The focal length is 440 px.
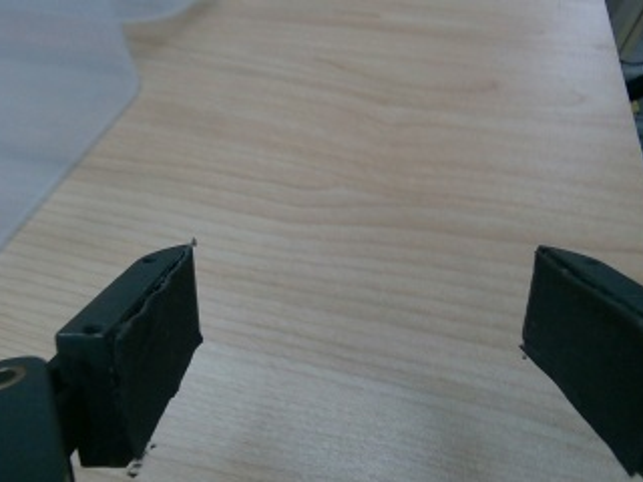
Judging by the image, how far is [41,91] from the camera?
0.235 m

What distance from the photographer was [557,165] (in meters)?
0.190

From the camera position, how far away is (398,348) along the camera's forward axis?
14.0cm

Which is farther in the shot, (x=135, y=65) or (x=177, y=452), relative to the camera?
(x=135, y=65)

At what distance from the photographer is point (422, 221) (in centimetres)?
17.2

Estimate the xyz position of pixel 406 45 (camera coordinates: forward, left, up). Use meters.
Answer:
(0.255, -0.050, 0.115)

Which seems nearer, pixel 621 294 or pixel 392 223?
pixel 621 294

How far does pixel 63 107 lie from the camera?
0.740 feet

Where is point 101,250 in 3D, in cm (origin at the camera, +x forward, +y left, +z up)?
(16.7, 8.4, -0.3)

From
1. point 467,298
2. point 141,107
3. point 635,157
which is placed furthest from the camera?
point 141,107

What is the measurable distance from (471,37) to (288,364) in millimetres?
224

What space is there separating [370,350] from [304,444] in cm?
3.5

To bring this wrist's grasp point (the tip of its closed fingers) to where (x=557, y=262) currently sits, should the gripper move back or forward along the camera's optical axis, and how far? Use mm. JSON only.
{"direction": "back", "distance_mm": 28}

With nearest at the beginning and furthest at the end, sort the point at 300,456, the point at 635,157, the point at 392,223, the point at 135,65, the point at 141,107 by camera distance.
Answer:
the point at 300,456 → the point at 392,223 → the point at 635,157 → the point at 141,107 → the point at 135,65

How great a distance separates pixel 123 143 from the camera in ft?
0.677

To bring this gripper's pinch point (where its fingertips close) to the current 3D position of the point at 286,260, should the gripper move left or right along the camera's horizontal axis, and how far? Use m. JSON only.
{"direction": "left", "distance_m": 0.022}

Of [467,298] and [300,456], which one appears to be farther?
[467,298]

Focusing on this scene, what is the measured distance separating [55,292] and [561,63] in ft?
0.883

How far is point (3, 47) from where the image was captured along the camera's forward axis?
0.266m

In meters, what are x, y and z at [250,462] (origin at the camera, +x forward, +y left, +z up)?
(0.120, 0.020, -0.061)

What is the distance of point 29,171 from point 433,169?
0.592 ft

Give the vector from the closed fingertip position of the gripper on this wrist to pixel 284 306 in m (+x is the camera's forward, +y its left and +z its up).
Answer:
(0.038, 0.022, -0.016)

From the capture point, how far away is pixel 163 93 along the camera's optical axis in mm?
231

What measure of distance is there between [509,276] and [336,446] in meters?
0.084

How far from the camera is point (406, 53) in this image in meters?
0.249

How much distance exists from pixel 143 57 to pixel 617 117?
256mm

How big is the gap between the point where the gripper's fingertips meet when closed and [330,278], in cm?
4.5
